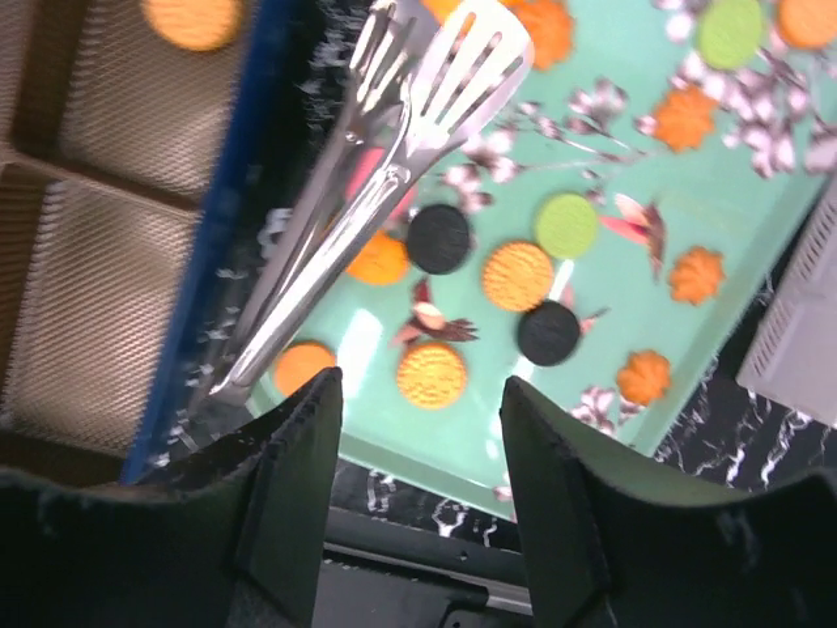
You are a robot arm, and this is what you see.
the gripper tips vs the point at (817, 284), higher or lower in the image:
lower
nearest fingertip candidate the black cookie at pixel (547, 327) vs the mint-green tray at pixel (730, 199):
the black cookie
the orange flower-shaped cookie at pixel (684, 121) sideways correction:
0.180 m right
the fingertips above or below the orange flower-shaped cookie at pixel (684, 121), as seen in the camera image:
below
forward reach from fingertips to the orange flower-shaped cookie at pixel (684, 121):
0.243 m
